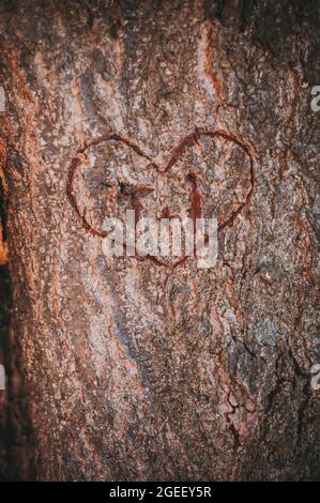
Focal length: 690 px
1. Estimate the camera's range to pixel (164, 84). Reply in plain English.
I'd say 58.7 centimetres.
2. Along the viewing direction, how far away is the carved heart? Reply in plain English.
That's 59.9 centimetres.
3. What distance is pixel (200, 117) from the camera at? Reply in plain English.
Depth: 59.1 centimetres.
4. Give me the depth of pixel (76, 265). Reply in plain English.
The depth is 61.3 centimetres.
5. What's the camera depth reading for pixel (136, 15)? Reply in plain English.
Approximately 57.5 centimetres.
